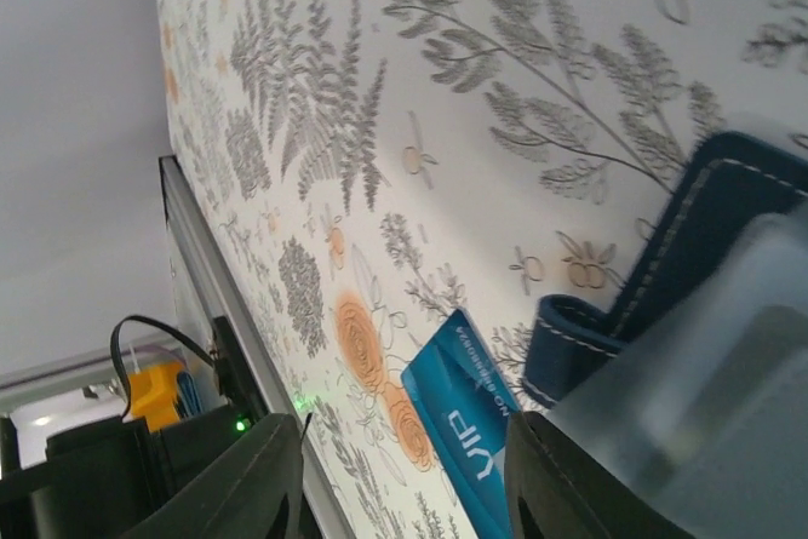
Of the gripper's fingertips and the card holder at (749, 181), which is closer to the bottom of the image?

The gripper's fingertips.

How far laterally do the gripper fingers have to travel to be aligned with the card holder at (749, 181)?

Right by 0.048m.

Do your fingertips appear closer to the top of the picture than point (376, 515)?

Yes.

